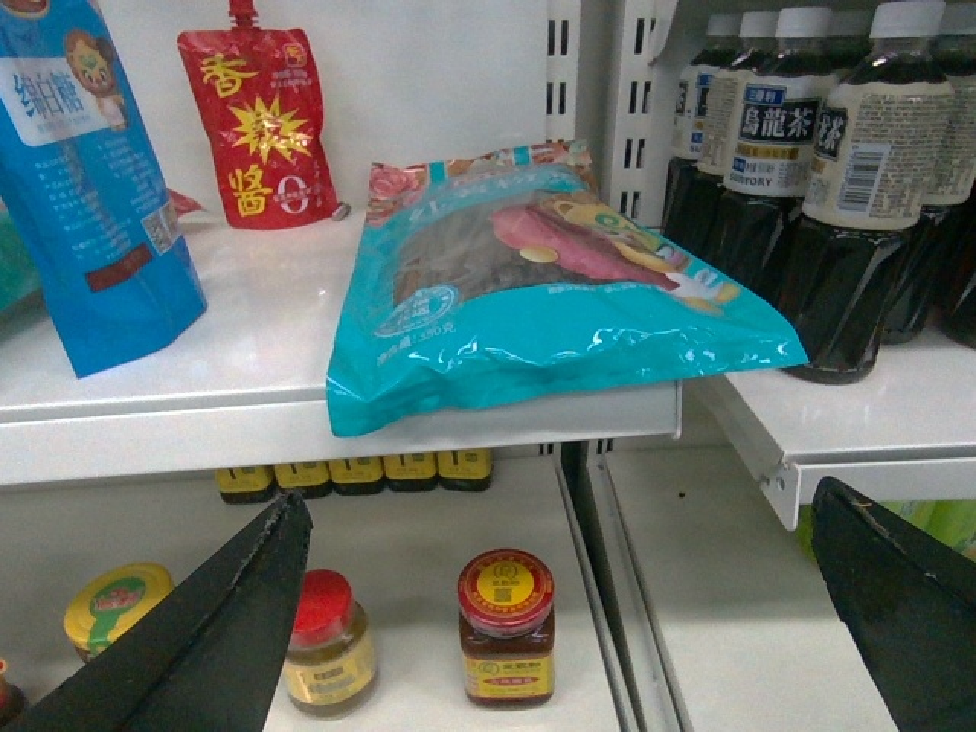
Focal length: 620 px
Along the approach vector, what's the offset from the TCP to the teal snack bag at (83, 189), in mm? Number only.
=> 213
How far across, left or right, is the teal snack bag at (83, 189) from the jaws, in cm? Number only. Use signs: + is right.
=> -19.8
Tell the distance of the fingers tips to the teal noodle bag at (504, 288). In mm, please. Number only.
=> 199
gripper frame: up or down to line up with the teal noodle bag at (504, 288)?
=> down
